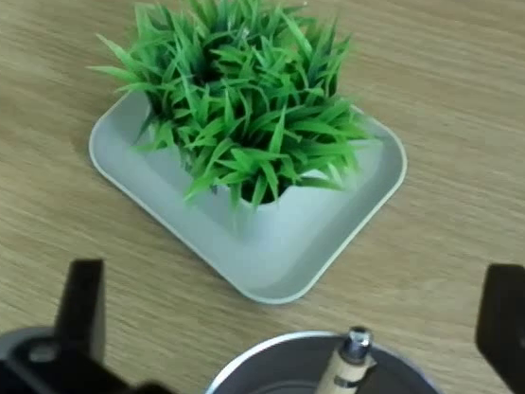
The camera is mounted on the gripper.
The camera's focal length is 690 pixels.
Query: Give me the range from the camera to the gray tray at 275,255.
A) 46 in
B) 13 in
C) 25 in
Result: B) 13 in
